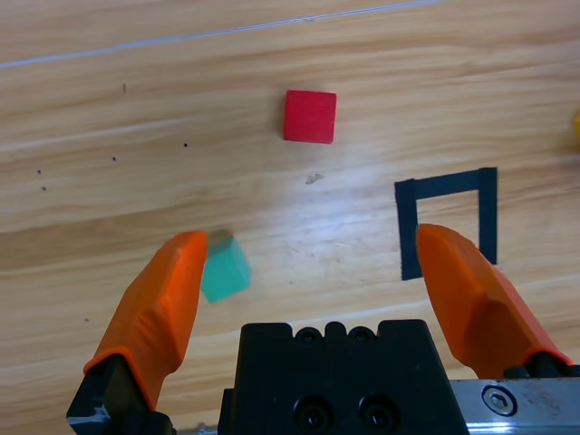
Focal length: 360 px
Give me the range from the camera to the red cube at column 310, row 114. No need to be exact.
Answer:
29 centimeters
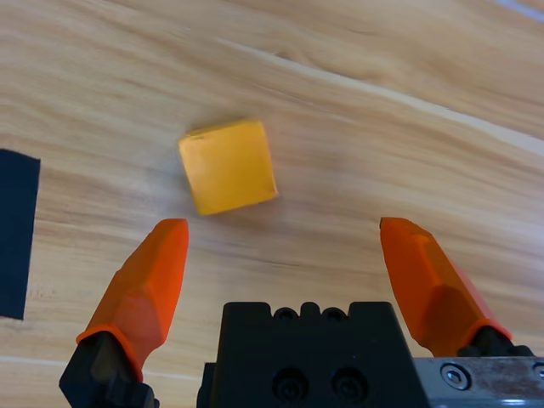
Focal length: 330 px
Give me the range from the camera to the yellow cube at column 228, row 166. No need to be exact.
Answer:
16 centimeters
